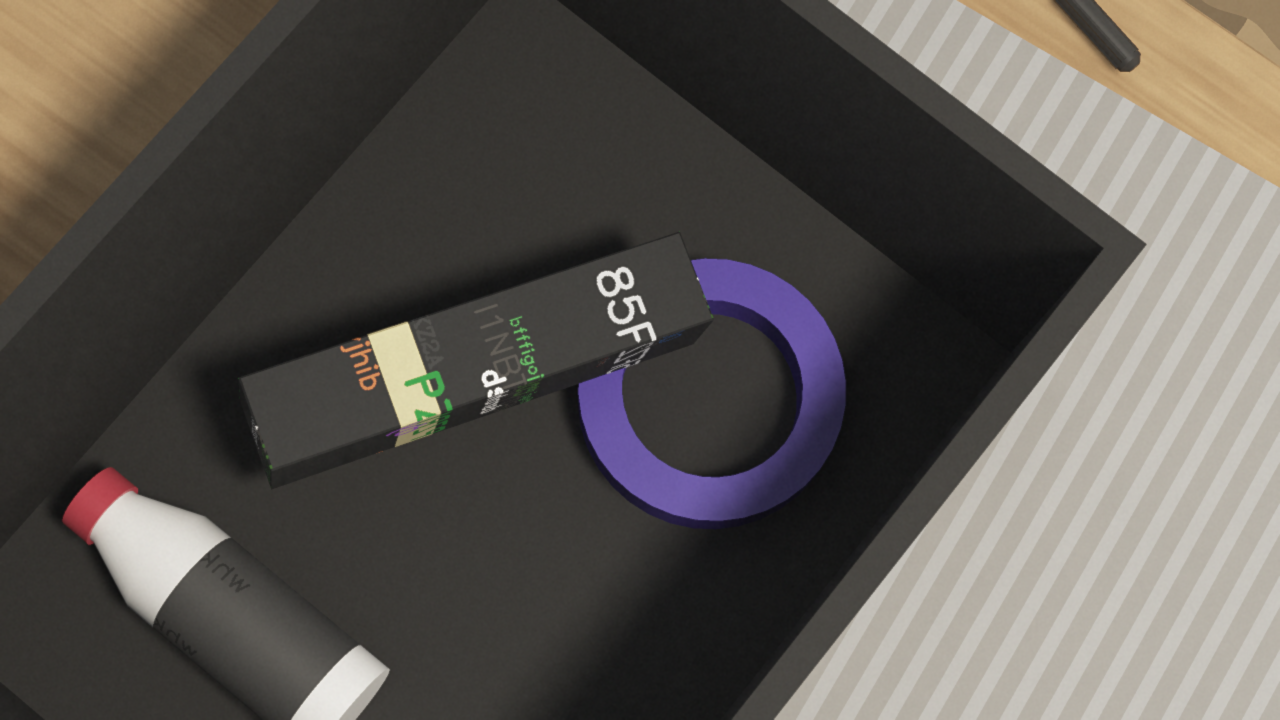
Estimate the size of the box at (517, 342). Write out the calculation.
Real span ≈ 18.6 cm
Edges: (252, 434), (698, 281)
Span in pixels = √((698 − 252)² + (434 − 281)²) = 472 px
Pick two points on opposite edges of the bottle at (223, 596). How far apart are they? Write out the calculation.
Real span ≈ 4.7 cm
Edges: (180, 650), (256, 558)
Span in pixels = √((256 − 180)² + (650 − 558)²) = 119 px
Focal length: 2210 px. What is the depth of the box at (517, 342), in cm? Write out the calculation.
Depth = focal length × real span ÷ span in pixels = 2210 × 18.6 ÷ 472 = 87.1 cm
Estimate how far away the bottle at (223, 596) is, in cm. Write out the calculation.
Depth = focal length × real span ÷ span in pixels = 2210 × 4.7 ÷ 119 = 87.3 cm
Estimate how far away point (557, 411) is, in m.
0.946
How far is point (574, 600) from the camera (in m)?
0.928
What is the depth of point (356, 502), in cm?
93.4
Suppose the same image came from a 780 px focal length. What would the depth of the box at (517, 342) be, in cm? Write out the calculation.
Depth = focal length × real span ÷ span in pixels = 780 × 18.6 ÷ 472 = 30.7 cm
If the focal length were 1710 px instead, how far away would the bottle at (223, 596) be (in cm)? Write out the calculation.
Depth = focal length × real span ÷ span in pixels = 1710 × 4.7 ÷ 119 = 67.5 cm
